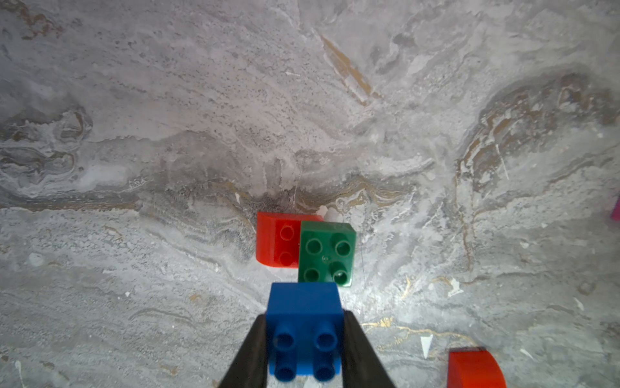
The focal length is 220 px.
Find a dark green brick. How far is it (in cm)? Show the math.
Pixel: (327, 253)
Edge pixels: (299, 251), (354, 255)
Size in the image = √((354 - 299)² + (255 - 251)²) = 55 px
Actual size ≈ 3.1 cm
Distance from the camera = focal length × actual size / size in the image = 220 × 3.1 / 55 = 12.4 cm
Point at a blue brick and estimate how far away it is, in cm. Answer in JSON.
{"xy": [303, 349], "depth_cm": 8.3}
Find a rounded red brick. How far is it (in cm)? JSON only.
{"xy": [276, 241], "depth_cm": 13.8}
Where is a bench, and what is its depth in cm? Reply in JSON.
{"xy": [167, 134], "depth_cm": 15.0}
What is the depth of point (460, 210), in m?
0.159
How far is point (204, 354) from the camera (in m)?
0.171
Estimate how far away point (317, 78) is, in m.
0.147
